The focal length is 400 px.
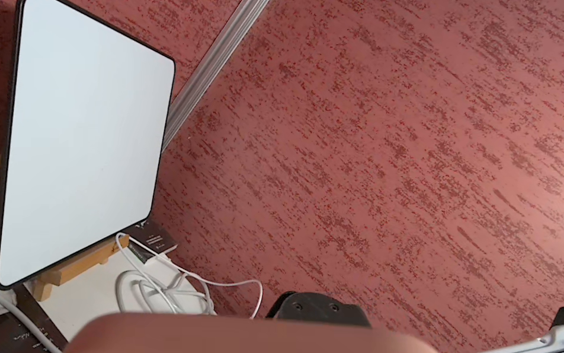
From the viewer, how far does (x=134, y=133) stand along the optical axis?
2.122 ft

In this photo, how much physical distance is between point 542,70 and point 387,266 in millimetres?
416

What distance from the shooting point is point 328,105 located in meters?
0.833

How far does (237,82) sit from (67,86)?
474 millimetres

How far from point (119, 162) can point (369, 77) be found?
496 millimetres

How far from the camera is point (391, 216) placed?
0.789 m

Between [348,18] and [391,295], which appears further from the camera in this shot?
[348,18]

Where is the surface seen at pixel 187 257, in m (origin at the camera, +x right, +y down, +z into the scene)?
(-0.222, 0.179, 0.902)

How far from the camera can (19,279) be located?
42.6cm

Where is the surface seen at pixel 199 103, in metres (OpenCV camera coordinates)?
(-0.189, -0.150, 0.908)

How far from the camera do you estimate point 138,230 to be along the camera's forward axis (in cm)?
80.0

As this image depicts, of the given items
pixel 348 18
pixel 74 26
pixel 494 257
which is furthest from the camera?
pixel 348 18

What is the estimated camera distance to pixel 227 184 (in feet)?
2.894

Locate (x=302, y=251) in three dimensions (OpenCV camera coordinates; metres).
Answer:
(0.040, 0.150, 0.829)

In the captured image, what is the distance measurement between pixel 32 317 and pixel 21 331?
26 millimetres

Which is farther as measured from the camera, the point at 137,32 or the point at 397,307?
the point at 397,307

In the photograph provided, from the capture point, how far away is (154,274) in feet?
2.418

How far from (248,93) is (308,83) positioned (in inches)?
5.21

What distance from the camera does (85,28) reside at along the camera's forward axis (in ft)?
1.511

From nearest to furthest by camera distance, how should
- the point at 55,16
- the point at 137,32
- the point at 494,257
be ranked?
the point at 55,16 < the point at 137,32 < the point at 494,257

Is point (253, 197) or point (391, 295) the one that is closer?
point (391, 295)

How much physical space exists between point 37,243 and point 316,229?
0.521 meters

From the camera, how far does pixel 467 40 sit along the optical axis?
0.777 meters
